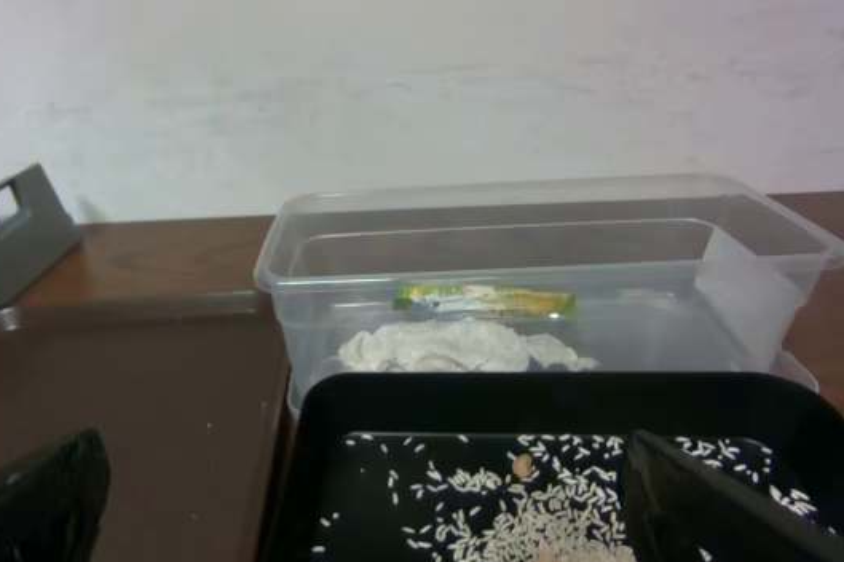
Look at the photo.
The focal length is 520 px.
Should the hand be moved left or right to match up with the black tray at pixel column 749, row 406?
right
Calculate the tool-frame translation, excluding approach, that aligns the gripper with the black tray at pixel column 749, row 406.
right 0.22 m; down 0.11 m
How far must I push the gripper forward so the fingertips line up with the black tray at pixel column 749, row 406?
around 0.16 m
